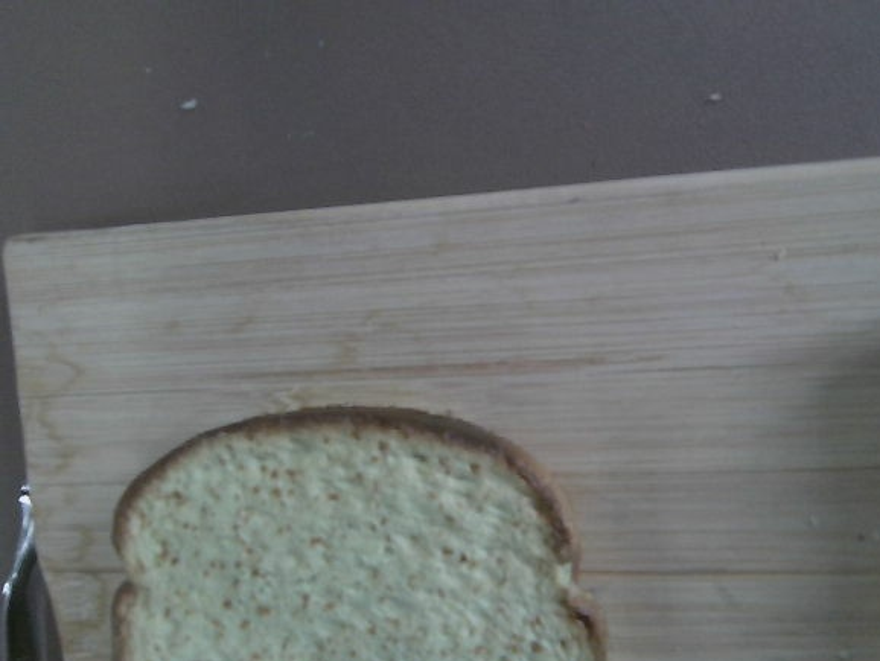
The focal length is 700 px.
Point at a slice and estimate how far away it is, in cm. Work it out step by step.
Location: (352, 579)
Opposite edges: (124, 568), (574, 568)
Size in the image = 574 − 124 = 450 px
Actual size ≈ 10.1 cm
Depth = focal length × actual size ÷ size in the image = 700 × 10.1 ÷ 450 = 15.7 cm
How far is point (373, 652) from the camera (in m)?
0.153
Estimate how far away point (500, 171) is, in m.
0.175
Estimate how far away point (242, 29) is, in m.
0.184
